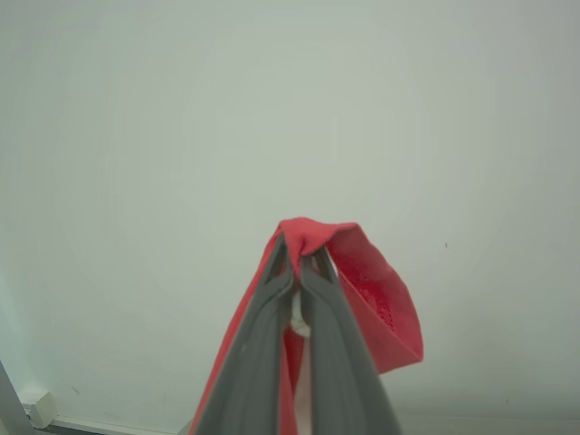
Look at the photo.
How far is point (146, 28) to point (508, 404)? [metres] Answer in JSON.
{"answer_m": 0.966}
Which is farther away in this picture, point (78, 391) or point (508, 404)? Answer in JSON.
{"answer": "point (78, 391)"}
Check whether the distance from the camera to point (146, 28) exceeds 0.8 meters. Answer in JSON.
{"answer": false}
